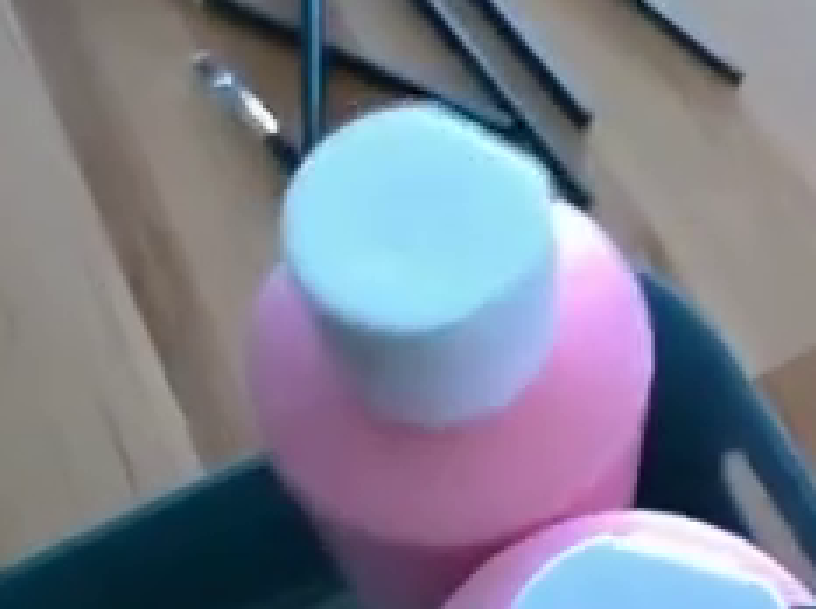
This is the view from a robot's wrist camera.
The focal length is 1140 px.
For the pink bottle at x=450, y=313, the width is 46 millimetres.
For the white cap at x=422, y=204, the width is 25 millimetres.
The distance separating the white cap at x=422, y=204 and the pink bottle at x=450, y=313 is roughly 12 millimetres.
